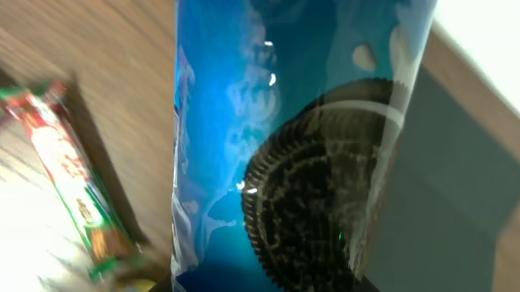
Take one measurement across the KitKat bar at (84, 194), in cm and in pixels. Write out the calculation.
Physical size ≈ 13.2 cm
Opposite edges: (30, 90), (119, 261)
Apparent size = √((119 - 30)² + (261 - 90)²) = 193 px
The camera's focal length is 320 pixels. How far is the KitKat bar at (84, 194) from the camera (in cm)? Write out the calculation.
Distance = focal length × physical size / apparent size = 320 × 13.2 / 193 = 21.9 cm
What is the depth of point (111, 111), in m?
0.234
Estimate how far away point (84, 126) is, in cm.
23.1
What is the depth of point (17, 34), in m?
0.215
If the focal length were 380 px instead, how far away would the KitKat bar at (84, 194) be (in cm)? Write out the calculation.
Distance = focal length × physical size / apparent size = 380 × 13.2 / 193 = 26.0 cm
